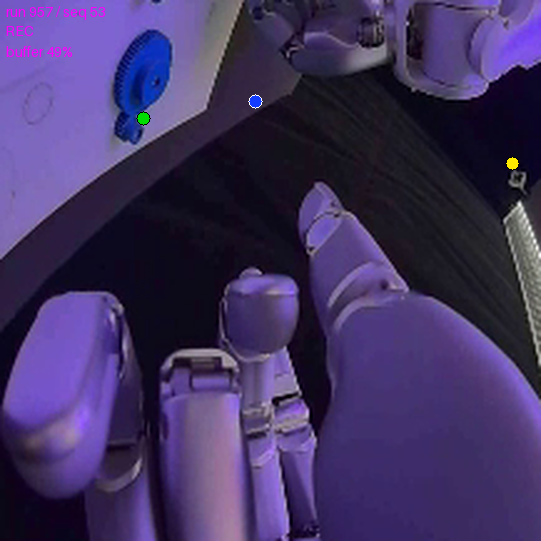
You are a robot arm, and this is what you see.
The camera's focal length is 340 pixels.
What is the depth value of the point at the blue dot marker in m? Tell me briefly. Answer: It's 0.616 m away.
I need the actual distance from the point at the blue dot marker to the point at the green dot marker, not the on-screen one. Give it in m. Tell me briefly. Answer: I get 0.337 m.
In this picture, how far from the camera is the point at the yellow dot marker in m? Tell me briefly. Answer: It's roughly 2.262 m from the lens.
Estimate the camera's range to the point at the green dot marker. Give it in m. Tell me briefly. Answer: About 0.321 m.
